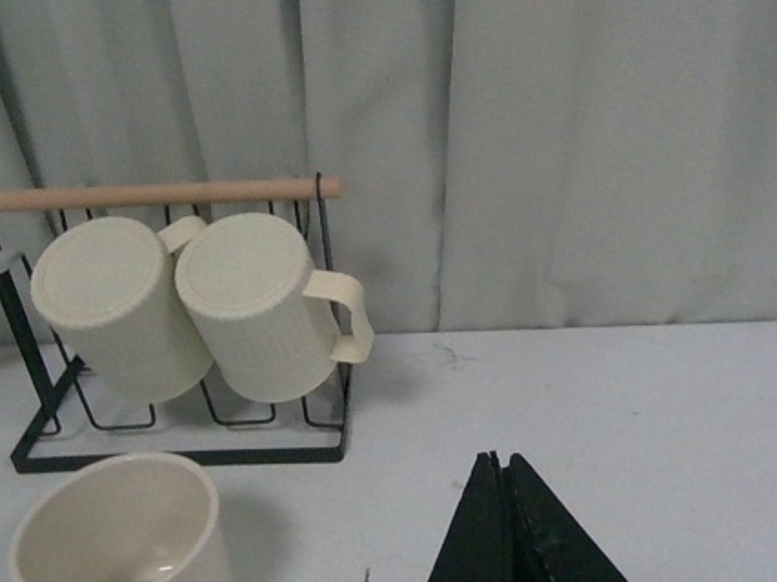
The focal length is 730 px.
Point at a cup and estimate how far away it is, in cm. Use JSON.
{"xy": [255, 295], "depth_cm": 39.2}
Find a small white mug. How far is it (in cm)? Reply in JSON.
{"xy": [102, 282], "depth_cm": 39.5}
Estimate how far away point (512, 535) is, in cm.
8.0
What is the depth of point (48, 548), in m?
0.34
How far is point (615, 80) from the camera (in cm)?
47.9
